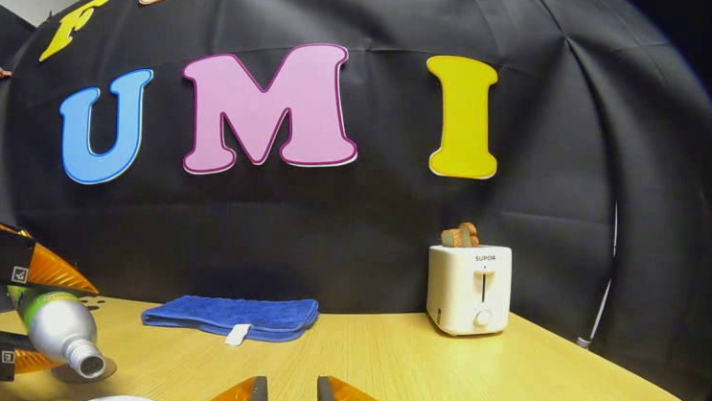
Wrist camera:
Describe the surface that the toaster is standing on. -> A light wooden tabletop
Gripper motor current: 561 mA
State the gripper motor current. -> The gripper motor current is 561 mA.
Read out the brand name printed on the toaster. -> SUPOR
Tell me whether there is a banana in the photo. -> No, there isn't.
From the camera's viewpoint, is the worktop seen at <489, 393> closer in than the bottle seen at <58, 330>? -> No.
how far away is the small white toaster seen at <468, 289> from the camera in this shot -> Approximately 486 mm.
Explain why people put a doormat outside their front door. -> People use a doormat to wipe dirt off their shoes before going inside.
